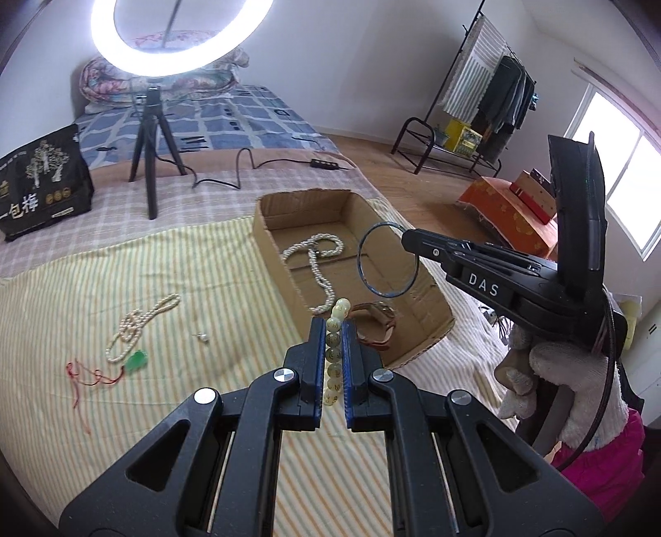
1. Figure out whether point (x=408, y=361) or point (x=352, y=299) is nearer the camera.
point (x=408, y=361)
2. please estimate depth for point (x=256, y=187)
approximately 44.4cm
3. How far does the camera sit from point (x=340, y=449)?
approximately 19.9cm
